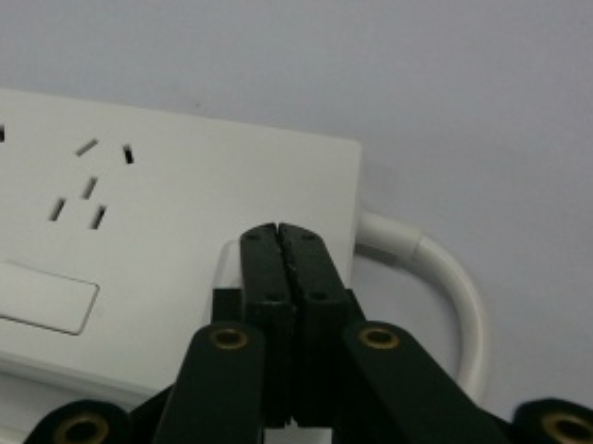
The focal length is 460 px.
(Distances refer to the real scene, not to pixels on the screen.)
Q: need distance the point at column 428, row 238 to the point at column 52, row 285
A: 106 millimetres.
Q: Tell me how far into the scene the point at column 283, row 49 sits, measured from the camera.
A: 201 millimetres.
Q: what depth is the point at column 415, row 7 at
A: 221 millimetres.
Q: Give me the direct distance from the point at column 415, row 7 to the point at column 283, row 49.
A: 67 millimetres.
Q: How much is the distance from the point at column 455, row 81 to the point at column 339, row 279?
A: 144 millimetres.
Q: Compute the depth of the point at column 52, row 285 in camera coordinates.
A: 111 millimetres.
